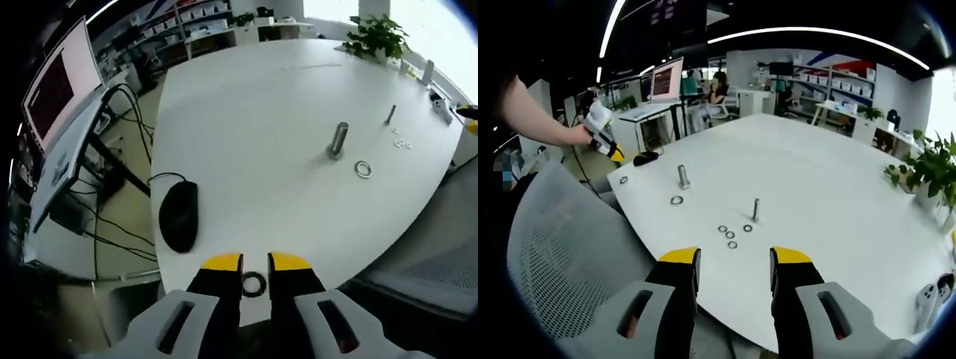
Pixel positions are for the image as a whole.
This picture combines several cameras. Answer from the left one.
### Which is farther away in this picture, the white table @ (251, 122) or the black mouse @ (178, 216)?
the white table

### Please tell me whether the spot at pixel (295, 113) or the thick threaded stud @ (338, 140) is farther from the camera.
the spot at pixel (295, 113)

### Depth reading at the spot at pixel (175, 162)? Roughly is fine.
308 mm

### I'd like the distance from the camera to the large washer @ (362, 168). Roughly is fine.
222 mm

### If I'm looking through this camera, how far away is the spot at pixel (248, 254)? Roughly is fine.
196 mm

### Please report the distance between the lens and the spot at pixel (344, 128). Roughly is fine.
191 mm

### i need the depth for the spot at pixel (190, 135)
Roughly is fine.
344 mm

